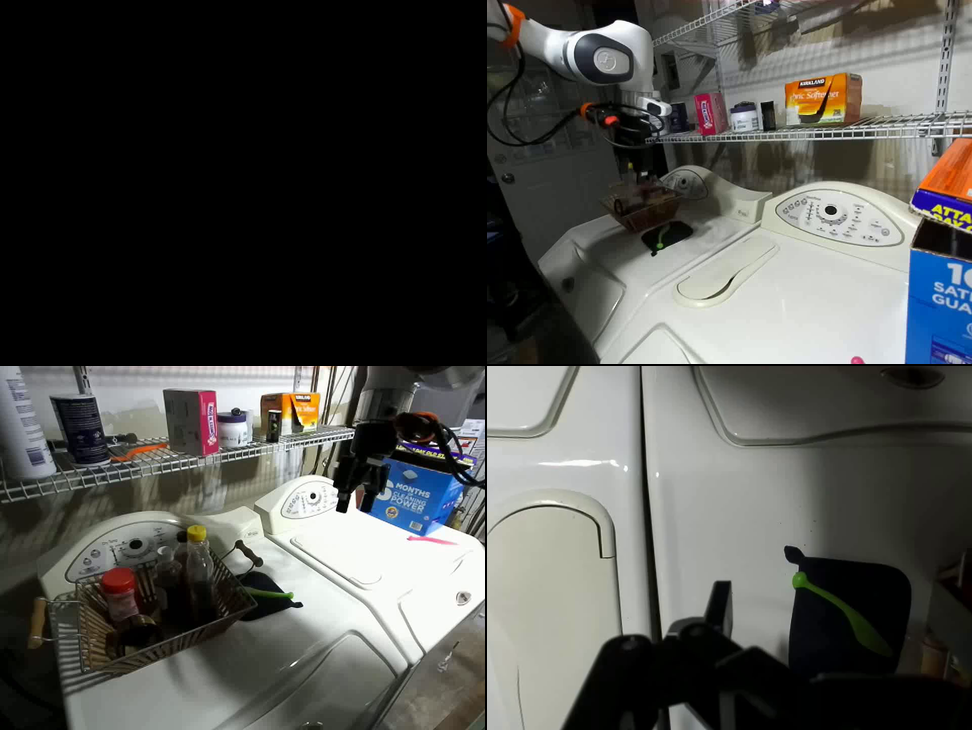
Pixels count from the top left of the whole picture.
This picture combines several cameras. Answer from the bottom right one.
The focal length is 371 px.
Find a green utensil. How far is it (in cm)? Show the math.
Pixel: (847, 610)
Opposite edges: (795, 573), (892, 656)
Size in the image = √((892 - 795)² + (656 - 573)²) = 128 px
Physical size ≈ 15.6 cm
Depth = focal length · physical size / size in the image = 371 · 15.6 / 128 = 45.2 cm
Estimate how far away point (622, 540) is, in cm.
38.1
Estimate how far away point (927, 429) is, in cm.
43.3
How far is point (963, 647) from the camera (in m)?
0.14
